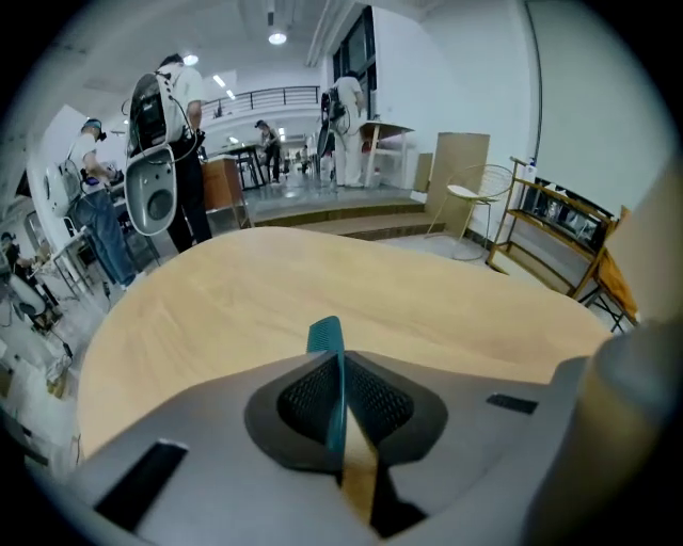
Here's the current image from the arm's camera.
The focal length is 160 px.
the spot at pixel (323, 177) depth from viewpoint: 2.7 metres
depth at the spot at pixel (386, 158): 1.9 metres
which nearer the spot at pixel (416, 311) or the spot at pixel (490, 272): the spot at pixel (416, 311)
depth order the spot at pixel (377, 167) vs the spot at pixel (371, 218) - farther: the spot at pixel (377, 167)
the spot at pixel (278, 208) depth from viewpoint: 1.5 metres
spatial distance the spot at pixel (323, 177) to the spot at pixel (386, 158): 1.2 metres
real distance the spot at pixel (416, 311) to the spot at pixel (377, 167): 2.2 metres
